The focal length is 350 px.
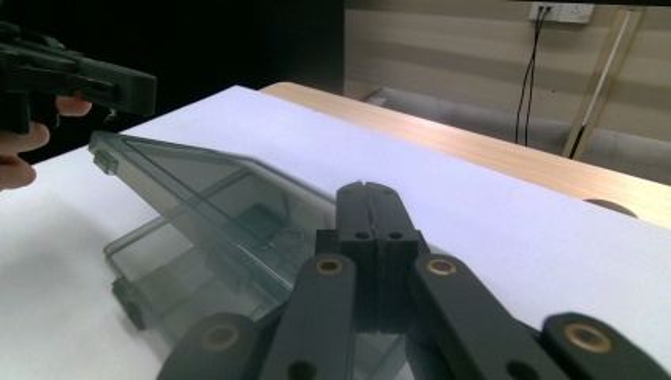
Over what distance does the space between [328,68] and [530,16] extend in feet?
2.40

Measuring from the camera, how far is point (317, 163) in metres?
0.38

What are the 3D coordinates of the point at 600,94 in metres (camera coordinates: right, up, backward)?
(0.937, 0.336, -1.203)

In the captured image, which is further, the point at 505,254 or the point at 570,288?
the point at 505,254

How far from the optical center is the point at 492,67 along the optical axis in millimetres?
1343

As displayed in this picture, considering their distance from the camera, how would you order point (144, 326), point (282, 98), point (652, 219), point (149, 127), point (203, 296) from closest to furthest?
1. point (144, 326)
2. point (203, 296)
3. point (652, 219)
4. point (149, 127)
5. point (282, 98)

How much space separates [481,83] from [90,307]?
1.48 metres

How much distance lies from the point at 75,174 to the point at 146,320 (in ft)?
0.88

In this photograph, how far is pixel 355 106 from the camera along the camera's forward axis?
0.54 m

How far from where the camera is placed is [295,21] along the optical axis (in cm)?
111.6

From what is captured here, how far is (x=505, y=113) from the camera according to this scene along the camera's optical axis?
1427 mm

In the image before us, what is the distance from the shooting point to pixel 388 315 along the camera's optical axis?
0.265 feet

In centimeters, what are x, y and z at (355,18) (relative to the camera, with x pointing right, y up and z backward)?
(9.2, 77.7, -155.5)

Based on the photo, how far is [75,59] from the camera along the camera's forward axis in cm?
19.9

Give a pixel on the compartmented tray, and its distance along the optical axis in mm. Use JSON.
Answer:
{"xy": [198, 293], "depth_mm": 250}

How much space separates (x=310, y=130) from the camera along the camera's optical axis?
1.453 ft

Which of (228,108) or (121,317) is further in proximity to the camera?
(228,108)

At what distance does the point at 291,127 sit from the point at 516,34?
3.813 feet
